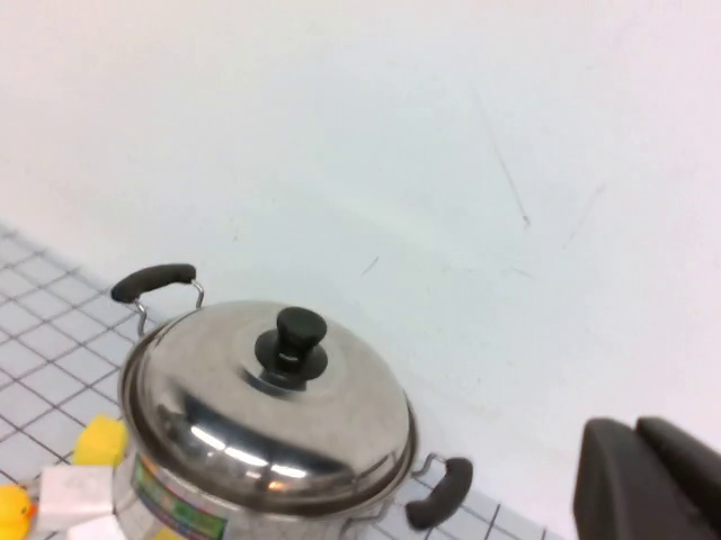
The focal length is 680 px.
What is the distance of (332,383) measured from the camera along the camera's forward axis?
0.484 metres

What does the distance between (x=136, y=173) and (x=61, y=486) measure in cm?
34.0

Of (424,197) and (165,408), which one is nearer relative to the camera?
(165,408)

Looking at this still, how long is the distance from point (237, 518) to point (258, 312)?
0.160 meters

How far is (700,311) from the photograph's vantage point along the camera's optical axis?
0.538 m

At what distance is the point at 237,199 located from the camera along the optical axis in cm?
68.0

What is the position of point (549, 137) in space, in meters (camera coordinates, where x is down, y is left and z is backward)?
(-0.115, -0.149, -0.535)

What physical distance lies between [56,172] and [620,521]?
788mm

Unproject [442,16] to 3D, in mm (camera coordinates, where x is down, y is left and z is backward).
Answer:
(-209, -65, -535)

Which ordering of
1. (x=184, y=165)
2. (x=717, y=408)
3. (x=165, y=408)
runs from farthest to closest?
(x=184, y=165) > (x=717, y=408) > (x=165, y=408)

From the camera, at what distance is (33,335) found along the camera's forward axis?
27.11 inches

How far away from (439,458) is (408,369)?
91 mm

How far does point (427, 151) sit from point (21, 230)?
1.705ft

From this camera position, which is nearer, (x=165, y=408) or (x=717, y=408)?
(x=165, y=408)

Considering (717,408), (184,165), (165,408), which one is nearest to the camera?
(165,408)

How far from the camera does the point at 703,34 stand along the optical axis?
46.8 cm

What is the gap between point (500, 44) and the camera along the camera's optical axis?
0.524 meters

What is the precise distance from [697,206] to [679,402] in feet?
0.554

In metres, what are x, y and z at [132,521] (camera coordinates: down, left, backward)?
(0.164, 0.156, -0.477)

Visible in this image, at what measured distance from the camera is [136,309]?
2.527ft

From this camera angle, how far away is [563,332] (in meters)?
0.591

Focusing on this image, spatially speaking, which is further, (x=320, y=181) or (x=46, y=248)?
(x=46, y=248)

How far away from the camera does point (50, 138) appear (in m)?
0.755
